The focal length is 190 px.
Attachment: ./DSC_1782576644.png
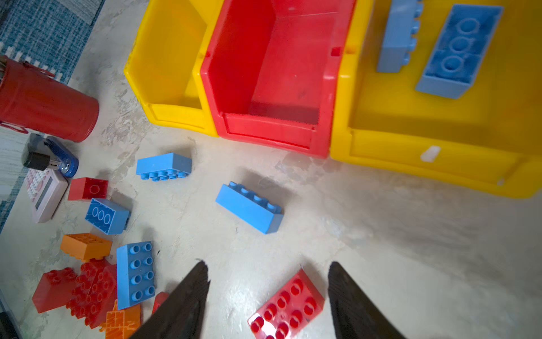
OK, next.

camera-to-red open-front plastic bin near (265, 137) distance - 19.2 cm
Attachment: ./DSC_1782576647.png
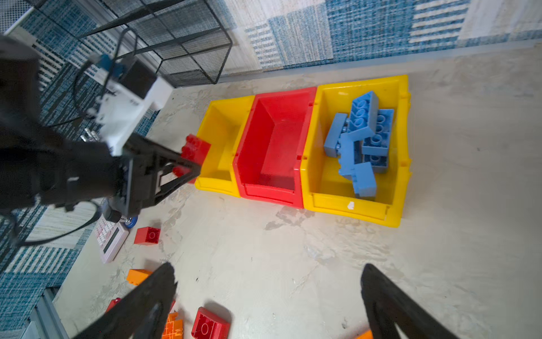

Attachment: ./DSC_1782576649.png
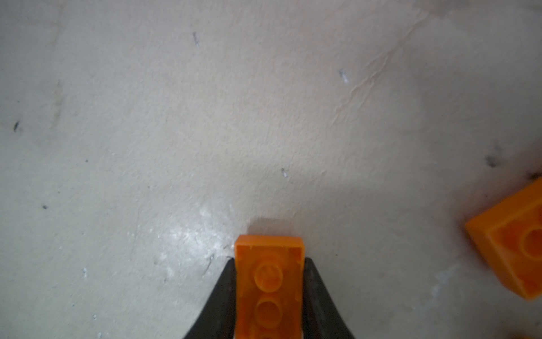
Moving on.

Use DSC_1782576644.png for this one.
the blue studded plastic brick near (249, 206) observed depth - 18.5 cm
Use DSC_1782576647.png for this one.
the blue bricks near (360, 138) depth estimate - 27.1 cm
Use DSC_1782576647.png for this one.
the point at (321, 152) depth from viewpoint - 31.1 cm
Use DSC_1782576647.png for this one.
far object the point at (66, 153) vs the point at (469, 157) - The point at (469, 157)
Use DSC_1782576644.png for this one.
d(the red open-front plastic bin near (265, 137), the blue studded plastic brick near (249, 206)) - 6.6 cm
